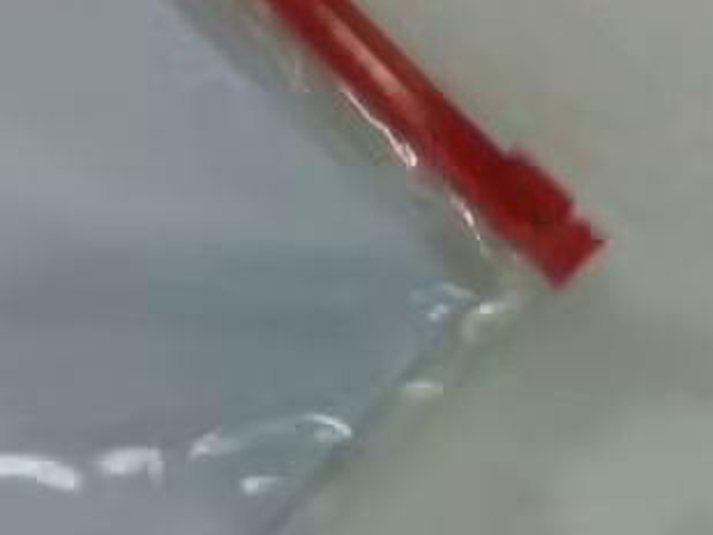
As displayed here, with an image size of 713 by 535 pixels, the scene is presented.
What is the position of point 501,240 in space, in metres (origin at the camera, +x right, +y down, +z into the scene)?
(0.023, -0.004, 0.218)

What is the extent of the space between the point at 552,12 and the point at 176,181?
2.58 inches

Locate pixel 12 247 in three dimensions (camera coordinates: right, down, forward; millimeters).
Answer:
(-47, -3, 198)

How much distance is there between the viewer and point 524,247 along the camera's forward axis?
0.218m

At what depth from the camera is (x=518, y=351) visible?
0.218 metres

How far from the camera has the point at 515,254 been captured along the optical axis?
0.218 metres

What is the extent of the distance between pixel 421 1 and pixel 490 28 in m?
0.012

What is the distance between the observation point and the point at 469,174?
8.52 inches

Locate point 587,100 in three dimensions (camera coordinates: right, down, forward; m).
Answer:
(0.037, -0.027, 0.224)

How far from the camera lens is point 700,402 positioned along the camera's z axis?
226 millimetres

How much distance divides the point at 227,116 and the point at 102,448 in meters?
0.051

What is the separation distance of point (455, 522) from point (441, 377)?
2.3 centimetres

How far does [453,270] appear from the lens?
21.6 centimetres

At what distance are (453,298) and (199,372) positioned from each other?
0.041 metres

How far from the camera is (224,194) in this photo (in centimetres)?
20.7

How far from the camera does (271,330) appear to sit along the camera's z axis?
207 mm

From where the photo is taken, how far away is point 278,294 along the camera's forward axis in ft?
0.682

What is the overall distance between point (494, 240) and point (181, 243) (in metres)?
0.048
